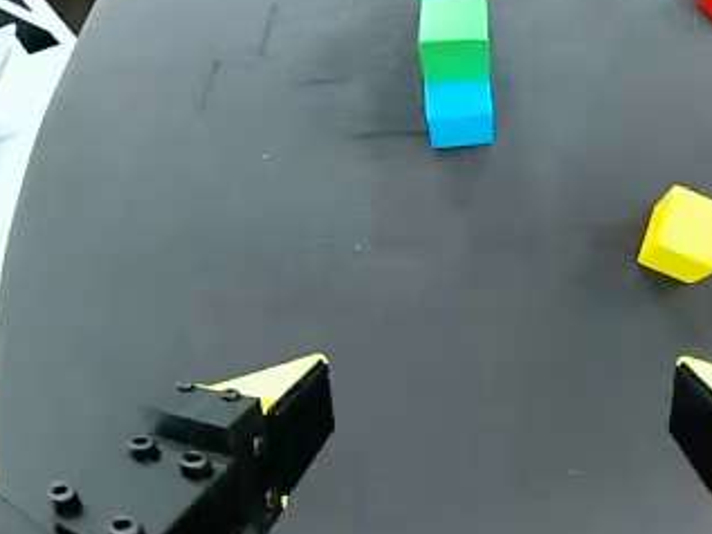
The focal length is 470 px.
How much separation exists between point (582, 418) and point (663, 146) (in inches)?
5.61

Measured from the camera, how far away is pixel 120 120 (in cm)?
29.6

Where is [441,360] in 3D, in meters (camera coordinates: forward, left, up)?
(0.204, -0.036, -0.041)

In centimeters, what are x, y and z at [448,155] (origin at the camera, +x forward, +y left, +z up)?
(22.6, -4.5, 5.5)

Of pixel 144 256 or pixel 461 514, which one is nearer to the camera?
pixel 461 514

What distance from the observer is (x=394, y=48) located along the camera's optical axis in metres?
0.251

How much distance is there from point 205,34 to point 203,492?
31.3cm

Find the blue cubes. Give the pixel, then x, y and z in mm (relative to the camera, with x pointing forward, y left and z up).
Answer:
(459, 113), at (201, -45, 69)

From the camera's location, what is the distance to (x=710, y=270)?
155mm

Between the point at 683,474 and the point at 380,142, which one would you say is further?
the point at 380,142

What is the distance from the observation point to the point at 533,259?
20.3cm

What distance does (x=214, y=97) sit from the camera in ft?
0.905

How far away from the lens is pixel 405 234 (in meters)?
0.222

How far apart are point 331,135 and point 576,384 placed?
0.173 m

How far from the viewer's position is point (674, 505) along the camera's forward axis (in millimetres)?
158

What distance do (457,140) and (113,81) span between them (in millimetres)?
269

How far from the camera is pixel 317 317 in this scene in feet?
0.734
